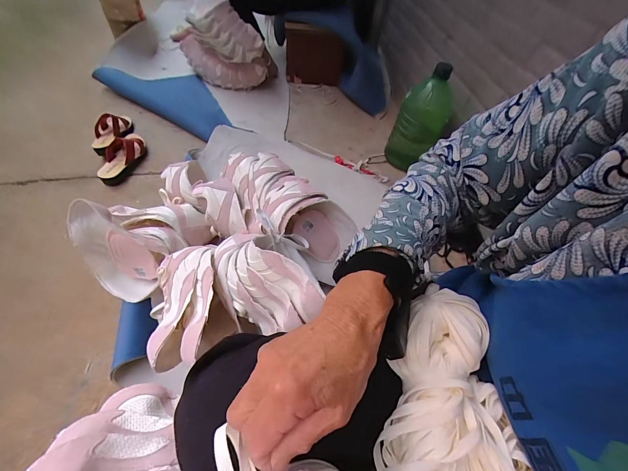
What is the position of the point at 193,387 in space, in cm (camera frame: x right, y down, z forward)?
(-10.8, 13.6, 27.3)

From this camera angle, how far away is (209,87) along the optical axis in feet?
4.837

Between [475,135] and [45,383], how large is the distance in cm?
89.1

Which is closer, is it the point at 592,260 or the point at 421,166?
the point at 592,260

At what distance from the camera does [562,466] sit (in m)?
0.206

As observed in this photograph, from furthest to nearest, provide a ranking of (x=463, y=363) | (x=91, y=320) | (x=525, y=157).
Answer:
(x=91, y=320) → (x=463, y=363) → (x=525, y=157)

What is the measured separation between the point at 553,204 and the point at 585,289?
6.0cm

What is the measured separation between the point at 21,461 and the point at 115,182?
753mm

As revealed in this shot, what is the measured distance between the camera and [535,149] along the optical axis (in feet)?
0.747

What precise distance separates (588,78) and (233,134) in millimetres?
1139

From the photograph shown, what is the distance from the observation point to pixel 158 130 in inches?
48.26

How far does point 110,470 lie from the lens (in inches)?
10.36

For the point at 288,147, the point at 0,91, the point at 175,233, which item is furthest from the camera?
the point at 0,91

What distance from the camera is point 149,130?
1207mm

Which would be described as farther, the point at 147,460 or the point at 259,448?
the point at 147,460

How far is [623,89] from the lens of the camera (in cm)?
17.5

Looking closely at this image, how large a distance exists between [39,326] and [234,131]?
0.863 m

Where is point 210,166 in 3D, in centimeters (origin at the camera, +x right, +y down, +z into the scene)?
(-36.5, -24.3, 106.8)

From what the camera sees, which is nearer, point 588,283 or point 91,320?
point 588,283

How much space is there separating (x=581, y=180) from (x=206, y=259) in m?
0.460

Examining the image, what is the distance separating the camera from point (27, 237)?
85.1cm

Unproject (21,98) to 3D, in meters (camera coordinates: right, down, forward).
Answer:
(-1.528, -0.717, 1.588)

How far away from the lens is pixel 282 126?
1.243 m
